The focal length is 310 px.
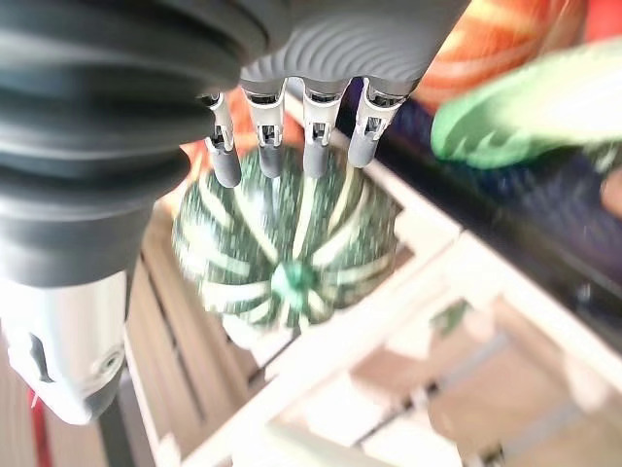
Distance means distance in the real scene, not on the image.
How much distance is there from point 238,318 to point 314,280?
9.7 cm

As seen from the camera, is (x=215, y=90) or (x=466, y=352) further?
(x=466, y=352)

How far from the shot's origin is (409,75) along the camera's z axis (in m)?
0.092

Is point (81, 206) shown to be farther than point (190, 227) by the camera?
No

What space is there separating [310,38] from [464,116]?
0.324 metres

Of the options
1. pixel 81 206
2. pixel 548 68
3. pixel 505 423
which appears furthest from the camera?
pixel 505 423

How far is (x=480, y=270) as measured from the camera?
255mm

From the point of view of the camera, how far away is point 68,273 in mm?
55

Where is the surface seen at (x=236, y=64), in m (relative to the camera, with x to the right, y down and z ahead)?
(-0.011, -0.035, 0.059)

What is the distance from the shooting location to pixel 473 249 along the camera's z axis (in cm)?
25.7

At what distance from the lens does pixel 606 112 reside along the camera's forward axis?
26.0 centimetres

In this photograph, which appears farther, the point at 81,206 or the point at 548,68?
the point at 548,68

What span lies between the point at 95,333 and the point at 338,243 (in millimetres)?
262

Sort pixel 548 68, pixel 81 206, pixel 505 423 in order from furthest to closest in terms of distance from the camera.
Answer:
pixel 505 423 → pixel 548 68 → pixel 81 206

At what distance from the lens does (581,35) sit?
13.46 inches

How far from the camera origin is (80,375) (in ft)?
0.225

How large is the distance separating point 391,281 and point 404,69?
0.226 metres

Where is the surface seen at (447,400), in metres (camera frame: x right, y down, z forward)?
(0.174, 0.175, 0.354)

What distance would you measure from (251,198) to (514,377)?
0.334m

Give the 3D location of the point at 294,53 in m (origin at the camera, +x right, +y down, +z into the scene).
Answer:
(0.000, -0.046, 0.074)

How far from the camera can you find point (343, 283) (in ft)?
1.083

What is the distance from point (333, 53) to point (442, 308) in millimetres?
364

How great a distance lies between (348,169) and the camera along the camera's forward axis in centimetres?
30.8
